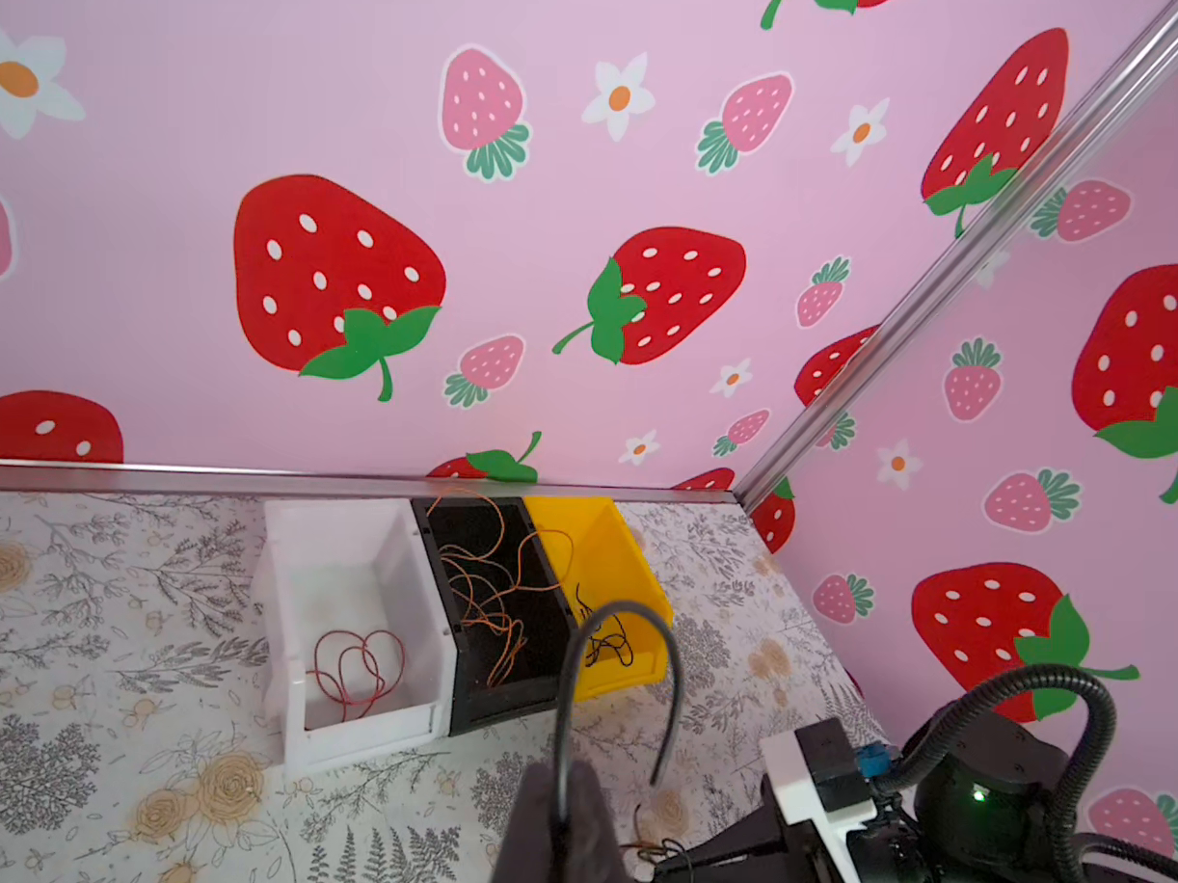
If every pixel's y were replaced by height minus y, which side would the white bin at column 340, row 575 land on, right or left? Left
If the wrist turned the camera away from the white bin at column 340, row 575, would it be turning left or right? Right
